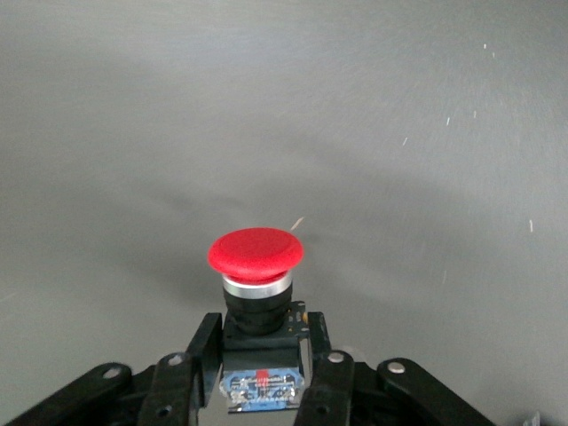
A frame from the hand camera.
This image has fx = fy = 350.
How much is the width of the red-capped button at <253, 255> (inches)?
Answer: Best guess: 1.5 in.
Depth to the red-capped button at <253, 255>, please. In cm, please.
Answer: It's roughly 13.6 cm from the lens.
